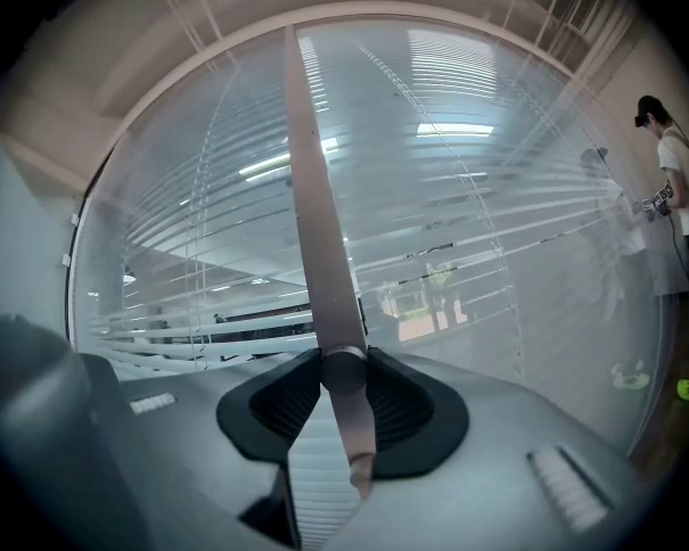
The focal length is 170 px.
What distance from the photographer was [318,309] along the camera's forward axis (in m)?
0.109

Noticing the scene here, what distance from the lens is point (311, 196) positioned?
0.119 meters

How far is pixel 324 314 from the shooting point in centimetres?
10.8

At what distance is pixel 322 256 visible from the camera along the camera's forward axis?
11.3 centimetres

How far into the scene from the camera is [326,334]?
0.346ft

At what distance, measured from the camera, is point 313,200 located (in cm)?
11.8

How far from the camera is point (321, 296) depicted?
110 millimetres
